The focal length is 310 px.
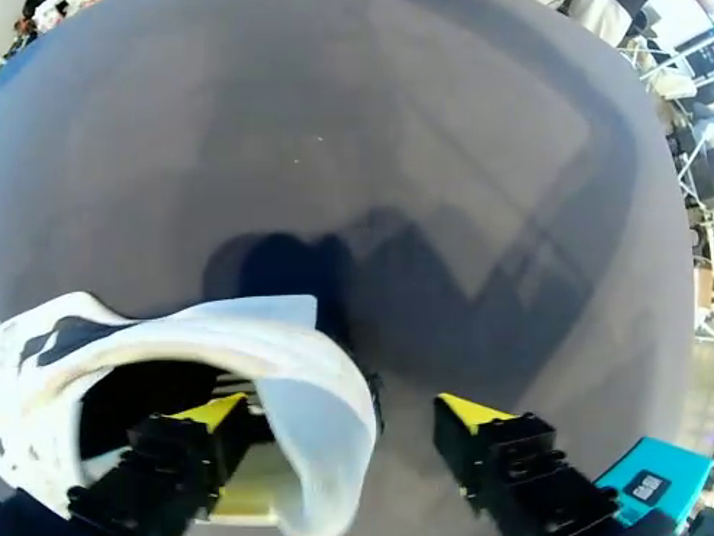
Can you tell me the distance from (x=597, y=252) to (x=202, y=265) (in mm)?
319

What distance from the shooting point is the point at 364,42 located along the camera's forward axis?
19.4 centimetres

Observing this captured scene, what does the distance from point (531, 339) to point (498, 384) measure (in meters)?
0.043

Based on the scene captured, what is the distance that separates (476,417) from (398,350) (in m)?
0.097

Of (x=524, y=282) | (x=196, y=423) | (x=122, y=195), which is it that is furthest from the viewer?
(x=524, y=282)

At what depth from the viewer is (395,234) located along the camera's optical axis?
184mm

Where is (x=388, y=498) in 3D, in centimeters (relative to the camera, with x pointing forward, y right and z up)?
(17.1, 2.4, -16.2)

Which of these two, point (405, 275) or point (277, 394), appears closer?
point (277, 394)

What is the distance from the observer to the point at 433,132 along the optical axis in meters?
0.196

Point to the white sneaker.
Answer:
(318, 419)

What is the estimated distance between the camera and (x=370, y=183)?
184 millimetres

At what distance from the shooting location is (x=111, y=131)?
0.503 feet

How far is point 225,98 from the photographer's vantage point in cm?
17.1

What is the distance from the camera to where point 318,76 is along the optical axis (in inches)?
7.24

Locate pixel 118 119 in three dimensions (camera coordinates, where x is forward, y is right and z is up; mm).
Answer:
(155, -173, 112)

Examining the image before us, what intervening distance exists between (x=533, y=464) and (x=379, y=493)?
0.525ft

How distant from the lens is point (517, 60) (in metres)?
0.226

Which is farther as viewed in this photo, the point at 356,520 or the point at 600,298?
the point at 600,298
